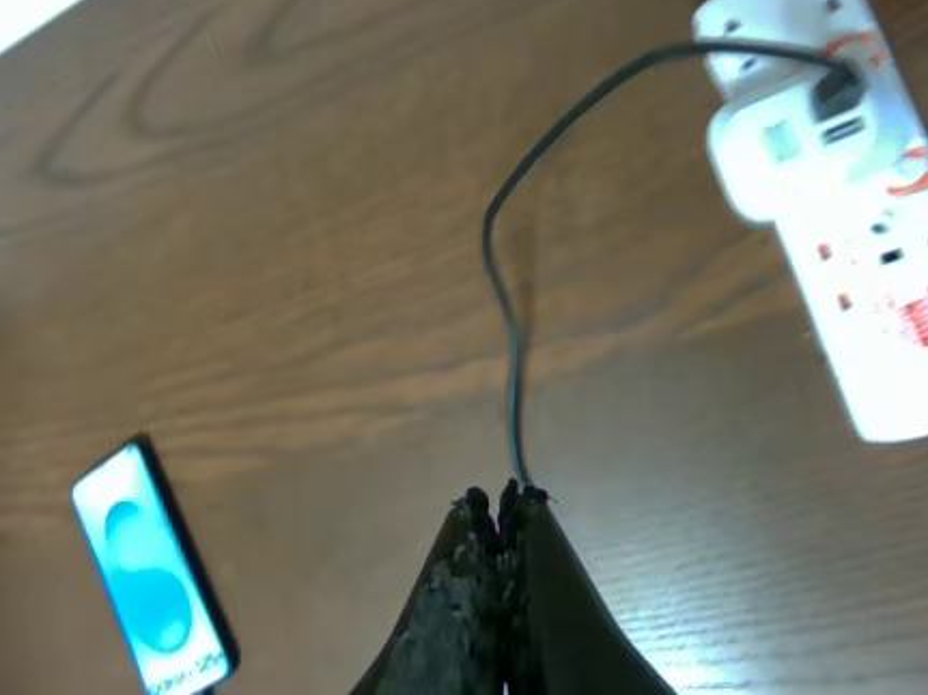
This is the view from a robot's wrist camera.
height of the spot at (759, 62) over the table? 2.8 cm
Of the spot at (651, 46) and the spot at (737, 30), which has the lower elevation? the spot at (651, 46)
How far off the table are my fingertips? 26.1 cm
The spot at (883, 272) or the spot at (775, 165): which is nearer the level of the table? the spot at (883, 272)
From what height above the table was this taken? 35.0 cm
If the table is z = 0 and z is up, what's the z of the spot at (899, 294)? 2.5 cm
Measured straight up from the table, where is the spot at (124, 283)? 0.0 cm
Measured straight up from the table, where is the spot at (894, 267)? 2.5 cm
